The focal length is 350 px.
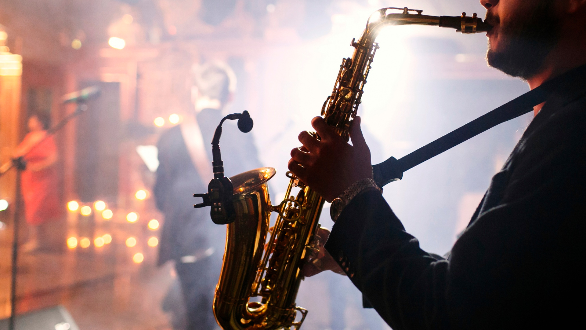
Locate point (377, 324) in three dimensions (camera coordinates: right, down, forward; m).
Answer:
(0.89, 1.67, 3.70)

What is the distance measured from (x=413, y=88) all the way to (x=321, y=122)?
12.8 feet

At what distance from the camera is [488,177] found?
4.51 meters

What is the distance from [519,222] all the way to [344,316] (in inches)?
133

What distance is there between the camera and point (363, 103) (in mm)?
4570

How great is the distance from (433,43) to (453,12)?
522 mm

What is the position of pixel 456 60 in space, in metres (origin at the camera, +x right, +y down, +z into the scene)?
(2.02, -1.29, 4.34)

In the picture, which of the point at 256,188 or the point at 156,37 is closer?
the point at 256,188

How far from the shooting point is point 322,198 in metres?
1.20

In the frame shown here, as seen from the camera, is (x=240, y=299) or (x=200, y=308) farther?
(x=200, y=308)

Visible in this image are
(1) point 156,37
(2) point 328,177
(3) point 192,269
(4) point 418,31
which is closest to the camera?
(2) point 328,177

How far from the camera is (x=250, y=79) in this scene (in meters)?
4.82

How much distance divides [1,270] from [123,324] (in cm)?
226

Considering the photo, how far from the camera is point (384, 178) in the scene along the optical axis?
3.60ft

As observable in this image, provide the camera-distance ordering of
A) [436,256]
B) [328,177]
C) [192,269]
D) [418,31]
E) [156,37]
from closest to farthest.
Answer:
[328,177], [436,256], [192,269], [418,31], [156,37]

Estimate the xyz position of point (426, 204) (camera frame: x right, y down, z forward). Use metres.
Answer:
(1.74, 0.52, 4.58)

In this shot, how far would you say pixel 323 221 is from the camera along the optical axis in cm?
367

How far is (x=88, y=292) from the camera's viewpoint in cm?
419

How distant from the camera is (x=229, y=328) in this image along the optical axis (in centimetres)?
125

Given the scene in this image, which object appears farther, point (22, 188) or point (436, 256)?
point (22, 188)

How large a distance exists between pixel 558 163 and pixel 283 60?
4.28 meters

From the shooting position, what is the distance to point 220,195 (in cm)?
110

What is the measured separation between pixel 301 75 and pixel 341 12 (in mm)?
879
